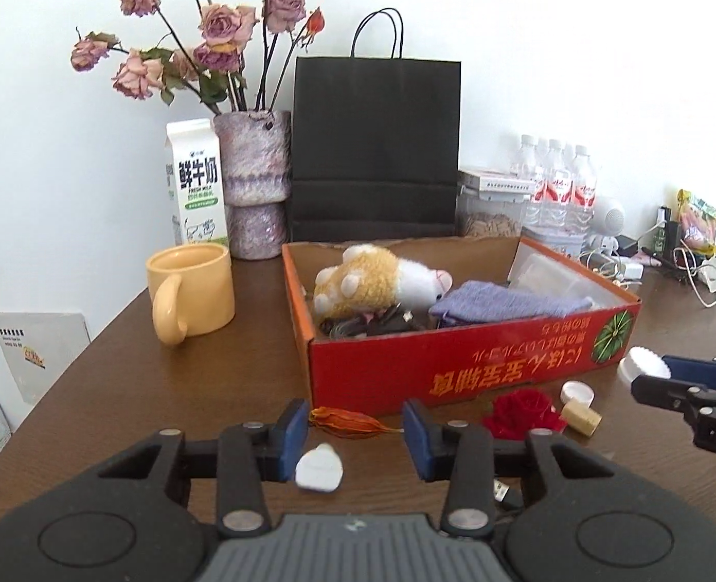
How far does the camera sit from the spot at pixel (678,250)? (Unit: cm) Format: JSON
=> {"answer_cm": 65}
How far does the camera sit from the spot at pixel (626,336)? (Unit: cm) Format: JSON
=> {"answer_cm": 32}
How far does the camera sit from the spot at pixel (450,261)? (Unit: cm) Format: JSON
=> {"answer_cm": 49}
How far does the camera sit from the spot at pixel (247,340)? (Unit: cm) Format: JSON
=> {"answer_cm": 38}
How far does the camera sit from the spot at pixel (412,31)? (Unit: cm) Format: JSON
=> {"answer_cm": 57}
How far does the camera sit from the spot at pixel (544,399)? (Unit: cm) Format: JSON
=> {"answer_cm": 24}
